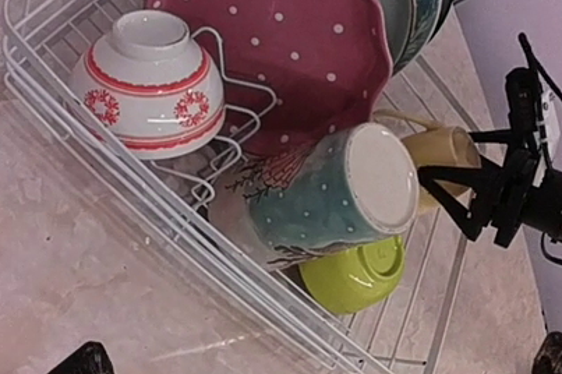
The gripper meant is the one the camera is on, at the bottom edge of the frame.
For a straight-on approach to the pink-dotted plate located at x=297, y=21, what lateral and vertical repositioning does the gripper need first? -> 0.013 metres left, then 0.001 metres up
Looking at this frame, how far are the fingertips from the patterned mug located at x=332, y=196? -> 0.198 metres
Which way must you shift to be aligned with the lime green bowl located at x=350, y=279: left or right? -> Right
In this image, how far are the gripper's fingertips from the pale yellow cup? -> 0.351 metres
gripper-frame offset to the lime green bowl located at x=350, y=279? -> 0.028 metres right, then 0.194 metres down, then 0.230 metres forward
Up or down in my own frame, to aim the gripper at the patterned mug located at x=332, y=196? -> Down
